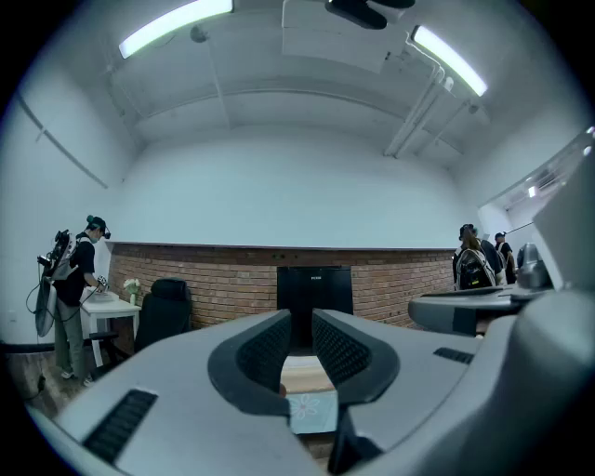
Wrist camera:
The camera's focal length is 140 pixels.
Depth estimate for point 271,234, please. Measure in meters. Depth: 1.151 m.
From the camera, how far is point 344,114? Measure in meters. 1.432 m from the camera.
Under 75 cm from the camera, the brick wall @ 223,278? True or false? False.
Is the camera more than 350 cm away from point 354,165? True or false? False.
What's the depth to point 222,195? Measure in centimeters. Point 222,195 sits about 121.6 cm away.
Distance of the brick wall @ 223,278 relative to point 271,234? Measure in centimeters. It's about 57.8 cm.
